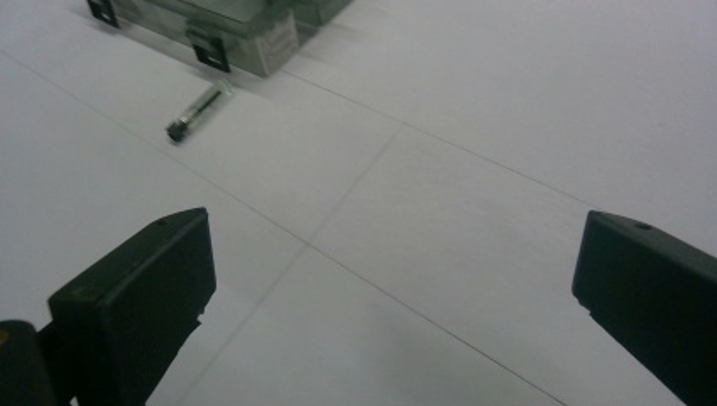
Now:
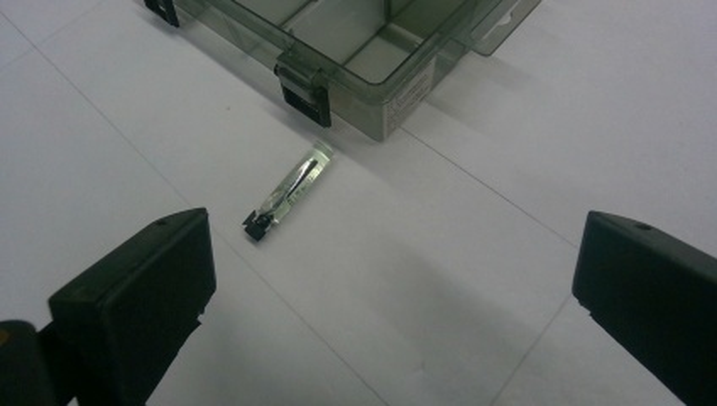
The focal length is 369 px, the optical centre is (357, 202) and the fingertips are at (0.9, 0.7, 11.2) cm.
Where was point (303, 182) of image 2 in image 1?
[211, 103]
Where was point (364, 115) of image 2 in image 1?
[251, 59]
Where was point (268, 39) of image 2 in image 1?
[176, 12]
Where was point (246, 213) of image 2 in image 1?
[167, 123]
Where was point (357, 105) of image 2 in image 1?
[245, 51]
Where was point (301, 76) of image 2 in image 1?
[201, 30]
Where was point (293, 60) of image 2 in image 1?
[195, 20]
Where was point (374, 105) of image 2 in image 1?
[249, 39]
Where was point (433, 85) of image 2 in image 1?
[300, 42]
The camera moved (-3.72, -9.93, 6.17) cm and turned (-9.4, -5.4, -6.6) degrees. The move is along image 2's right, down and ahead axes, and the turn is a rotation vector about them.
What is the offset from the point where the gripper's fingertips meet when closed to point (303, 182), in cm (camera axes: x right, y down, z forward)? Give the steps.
In image 1: (211, 103)
Lens distortion: small
Corrected for the turn = (211, 103) rotated by (9.4, 5.4, 6.6) degrees = (258, 24)
Disparity in y = 24 - 182 = -158 px
Pixels from centre = 24 - 202 = -178 px
Depth = (focal length * move down - pixels from centre * move ahead) / disparity = (369 * (-9.93) - (-178) * 6.17) / (-158) = (-3664.17 - (-1098.26)) / (-158) = -2565.91 / (-158) = 16.2 cm
Right of the camera = (x - centre x) * depth / focal length = (303 - 357) * 16.2 / 369 = -2.4 cm
Down from the camera = (y - centre y) * depth / focal length = (182 - 202) * 16.2 / 369 = -0.9 cm
Offset = (right, down, depth) - fingertips = (-2.4, -0.9, 16.2) - (0.9, 0.7, 11.2) = (-3.3, -1.6, 5.0) cm
Is that point where the fingertips would close? no
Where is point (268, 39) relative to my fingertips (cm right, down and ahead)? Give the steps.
In image 1: (176, 12)
Lens distortion: small
Corrected for the turn = (176, 12) rotated by (9.4, 5.4, 6.6) degrees = (228, -82)
Disparity in y = -82 - 39 = -121 px
Pixels from centre = -82 - 202 = -284 px
Depth = (focal length * move down - pixels from centre * move ahead) / disparity = (369 * (-9.93) - (-284) * 6.17) / (-121) = (-3664.17 - (-1752.28)) / (-121) = -1911.89 / (-121) = 15.8 cm
Right of the camera = (x - centre x) * depth / focal length = (268 - 357) * 15.8 / 369 = -3.8 cm
Down from the camera = (y - centre y) * depth / focal length = (39 - 202) * 15.8 / 369 = -7.0 cm
Offset = (right, down, depth) - fingertips = (-3.8, -7.0, 15.8) - (0.9, 0.7, 11.2) = (-4.7, -7.7, 4.6) cm
Is that point where the fingertips would close? no
